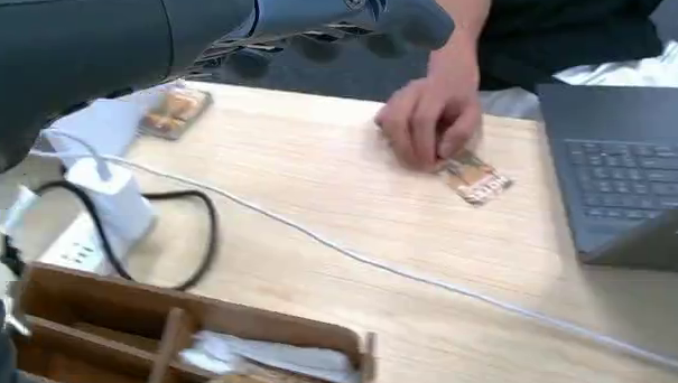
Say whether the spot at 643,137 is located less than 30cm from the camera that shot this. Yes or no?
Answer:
no
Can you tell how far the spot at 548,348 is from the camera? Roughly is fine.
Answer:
about 34cm
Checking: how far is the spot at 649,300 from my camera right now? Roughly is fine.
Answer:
about 36cm
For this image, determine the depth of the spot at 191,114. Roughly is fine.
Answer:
about 53cm
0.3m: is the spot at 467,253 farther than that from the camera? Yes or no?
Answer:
yes
